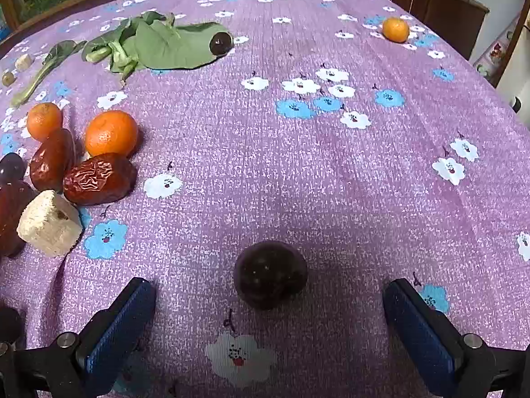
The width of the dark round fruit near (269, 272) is 2.8 centimetres.
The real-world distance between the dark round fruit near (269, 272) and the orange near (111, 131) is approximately 11.9 centimetres.
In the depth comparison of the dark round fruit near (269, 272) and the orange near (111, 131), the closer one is the dark round fruit.
